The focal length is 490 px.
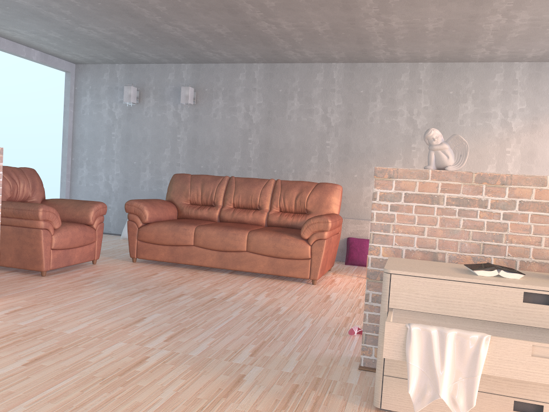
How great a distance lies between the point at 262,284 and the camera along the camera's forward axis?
4.50 meters

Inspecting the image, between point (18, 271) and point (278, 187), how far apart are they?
2673 millimetres

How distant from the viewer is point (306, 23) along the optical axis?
472 cm

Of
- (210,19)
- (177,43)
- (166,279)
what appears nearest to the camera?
(166,279)

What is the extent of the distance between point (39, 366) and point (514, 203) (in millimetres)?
2388

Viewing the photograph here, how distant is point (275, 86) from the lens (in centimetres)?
642

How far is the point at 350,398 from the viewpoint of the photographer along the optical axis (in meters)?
2.22

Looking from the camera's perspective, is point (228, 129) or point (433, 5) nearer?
point (433, 5)

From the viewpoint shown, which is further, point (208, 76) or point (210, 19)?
point (208, 76)

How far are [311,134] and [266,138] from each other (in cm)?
61

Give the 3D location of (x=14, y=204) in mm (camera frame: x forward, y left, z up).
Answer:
(4163, 2205, 12)

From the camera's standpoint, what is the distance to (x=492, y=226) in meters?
2.37

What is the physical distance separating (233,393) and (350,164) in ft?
14.3

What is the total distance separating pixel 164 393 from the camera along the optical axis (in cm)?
215

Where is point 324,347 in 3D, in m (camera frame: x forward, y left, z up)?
(2.88, -0.29, -0.83)

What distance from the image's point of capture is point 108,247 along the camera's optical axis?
602 centimetres

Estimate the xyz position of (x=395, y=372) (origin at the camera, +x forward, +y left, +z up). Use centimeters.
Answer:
(207, -51, -70)

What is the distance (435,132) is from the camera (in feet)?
8.17

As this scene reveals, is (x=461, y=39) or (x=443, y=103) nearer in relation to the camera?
(x=461, y=39)

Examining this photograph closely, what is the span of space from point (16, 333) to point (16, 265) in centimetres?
169

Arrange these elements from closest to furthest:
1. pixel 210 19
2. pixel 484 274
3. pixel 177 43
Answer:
pixel 484 274 < pixel 210 19 < pixel 177 43

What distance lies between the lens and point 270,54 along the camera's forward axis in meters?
5.98

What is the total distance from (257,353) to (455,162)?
145 cm
